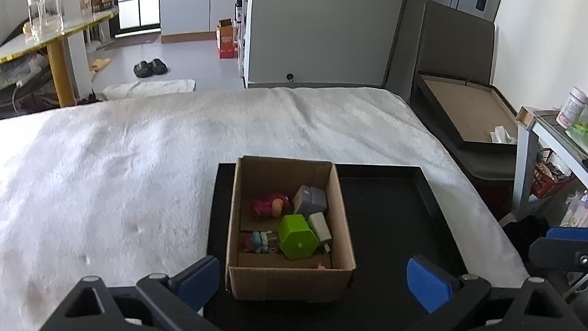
Q: Given the green block and the cardboard box near (253, 276), return the one farther from the camera.
Options: the green block | the cardboard box
A: the green block
Q: Planning a pinch grasp on the green block: how wide is it?
Options: 4.1 inches | 2.0 inches
A: 2.0 inches
Q: dist the cardboard box near (253, 276) to the white blanket near (102, 189)?
Options: 15.3 inches | 7.1 inches
A: 15.3 inches
